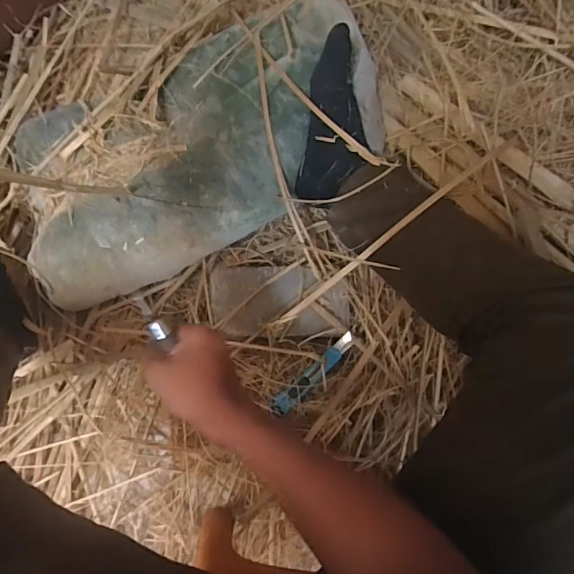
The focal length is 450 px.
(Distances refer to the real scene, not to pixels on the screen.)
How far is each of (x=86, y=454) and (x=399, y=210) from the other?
57.6cm

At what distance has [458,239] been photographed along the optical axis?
0.543m

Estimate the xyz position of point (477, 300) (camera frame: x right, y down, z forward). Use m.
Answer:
(0.198, 0.014, 0.466)

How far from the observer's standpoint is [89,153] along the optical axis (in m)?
0.690

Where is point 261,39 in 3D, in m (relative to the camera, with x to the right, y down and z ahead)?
(-0.037, -0.367, 0.664)

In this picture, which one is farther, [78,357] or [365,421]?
[78,357]

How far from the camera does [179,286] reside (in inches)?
28.03

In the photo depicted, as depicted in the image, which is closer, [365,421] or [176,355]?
[176,355]

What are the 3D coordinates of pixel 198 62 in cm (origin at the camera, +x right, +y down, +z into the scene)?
(-13.7, -34.8, 69.3)

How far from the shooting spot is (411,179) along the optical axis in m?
0.604

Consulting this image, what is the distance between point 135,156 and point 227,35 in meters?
0.235

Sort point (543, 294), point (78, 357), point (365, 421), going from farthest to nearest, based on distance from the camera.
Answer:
point (78, 357) > point (365, 421) > point (543, 294)

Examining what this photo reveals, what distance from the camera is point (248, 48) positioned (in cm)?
66.3

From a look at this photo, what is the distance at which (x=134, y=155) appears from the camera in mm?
680

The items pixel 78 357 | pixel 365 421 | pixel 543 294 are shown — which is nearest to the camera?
pixel 543 294

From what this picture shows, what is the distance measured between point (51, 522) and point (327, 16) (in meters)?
0.699

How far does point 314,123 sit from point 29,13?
620 mm

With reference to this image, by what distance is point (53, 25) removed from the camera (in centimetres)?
85.7

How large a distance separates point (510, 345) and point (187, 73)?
596 mm

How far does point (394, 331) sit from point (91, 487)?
50.2cm

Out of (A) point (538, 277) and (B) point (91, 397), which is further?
(B) point (91, 397)

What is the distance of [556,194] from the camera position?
0.608m

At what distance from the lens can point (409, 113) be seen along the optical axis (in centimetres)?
67.7
